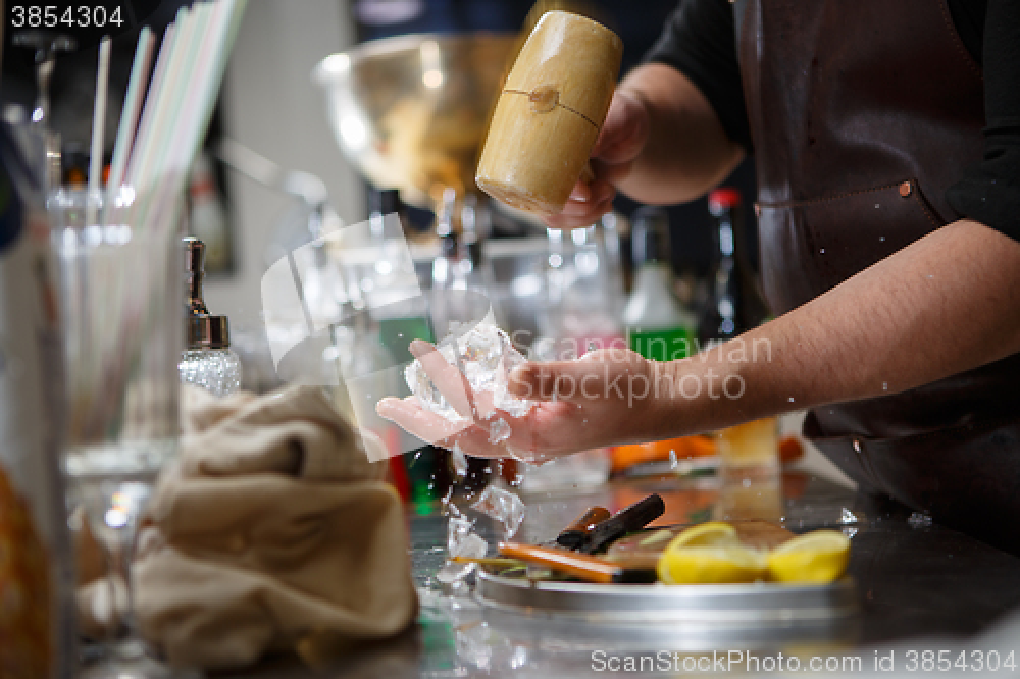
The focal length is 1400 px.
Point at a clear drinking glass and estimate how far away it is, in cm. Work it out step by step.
Pixel: (117, 372)
Edge pixels: (117, 192), (125, 673)
Apparent size = √((125 - 117)² + (673 - 192)²) = 481 px
Physical size ≈ 20.8 cm
Depth = focal length × physical size / apparent size = 1400 × 20.8 / 481 = 60.5 cm
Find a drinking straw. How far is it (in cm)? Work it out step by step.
Pixel: (98, 125)
Edge pixels: (90, 225), (107, 35)
Apparent size = √((107 - 90)² + (225 - 35)²) = 191 px
Physical size ≈ 9.5 cm
Depth = focal length × physical size / apparent size = 1400 × 9.5 / 191 = 69.6 cm
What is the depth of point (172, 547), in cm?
61.6
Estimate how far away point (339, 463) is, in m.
0.64
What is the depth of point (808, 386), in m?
0.80
